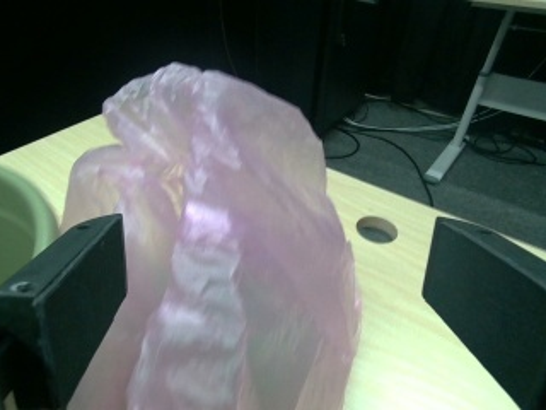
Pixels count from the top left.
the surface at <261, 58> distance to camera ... 1.6 meters
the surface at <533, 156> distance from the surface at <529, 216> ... 0.5 meters
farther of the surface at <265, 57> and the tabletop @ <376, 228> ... the surface at <265, 57>
